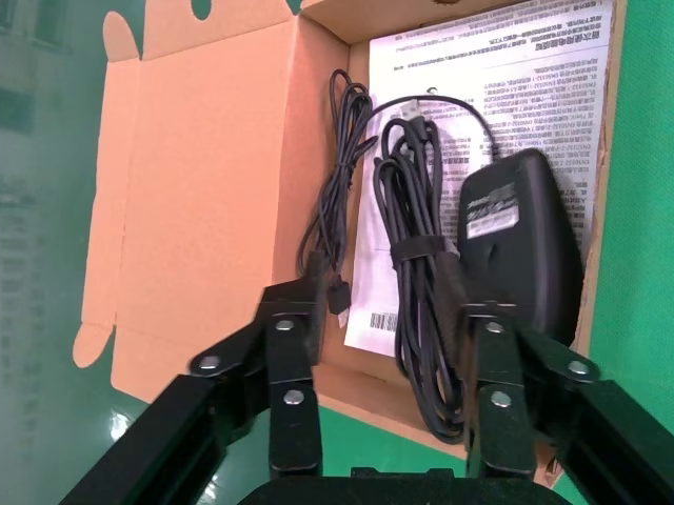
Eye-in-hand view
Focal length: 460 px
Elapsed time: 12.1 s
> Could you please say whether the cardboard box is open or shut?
The cardboard box is open, with its lid folded back to the left.
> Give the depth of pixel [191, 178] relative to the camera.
0.376m
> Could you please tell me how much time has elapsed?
12.1 seconds
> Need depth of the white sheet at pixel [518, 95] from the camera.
0.237m
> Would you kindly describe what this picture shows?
A black two-fingered gripper is reaching into a cardboard box that holds bundled black cables, a black power adapter-like device and a printed white sheet, all on a green surface.
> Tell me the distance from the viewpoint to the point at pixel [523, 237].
0.204m
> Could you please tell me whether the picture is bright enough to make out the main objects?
Yes, the scene is well lit and the main objects are easy to make out.
